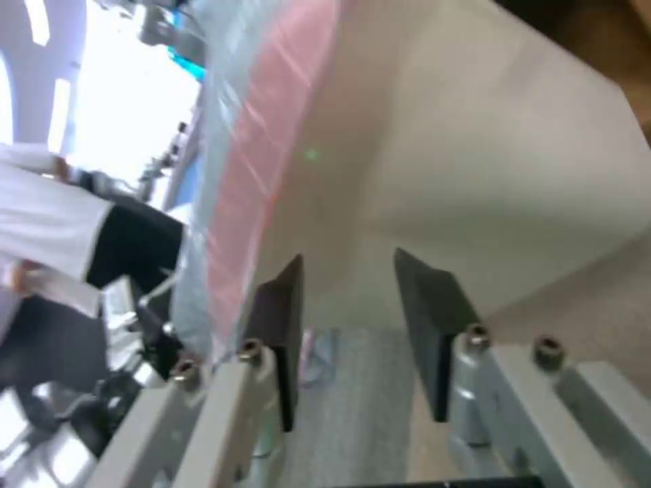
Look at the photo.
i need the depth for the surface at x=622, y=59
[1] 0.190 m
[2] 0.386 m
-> 2
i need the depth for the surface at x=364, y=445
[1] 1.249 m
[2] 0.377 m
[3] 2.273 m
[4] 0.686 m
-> 4
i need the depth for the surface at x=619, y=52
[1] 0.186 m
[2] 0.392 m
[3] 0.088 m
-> 2
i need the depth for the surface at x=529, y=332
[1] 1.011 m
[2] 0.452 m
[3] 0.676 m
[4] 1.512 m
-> 2
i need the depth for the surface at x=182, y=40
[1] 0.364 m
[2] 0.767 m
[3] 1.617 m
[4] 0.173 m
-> 3
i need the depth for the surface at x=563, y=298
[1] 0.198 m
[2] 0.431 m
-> 2
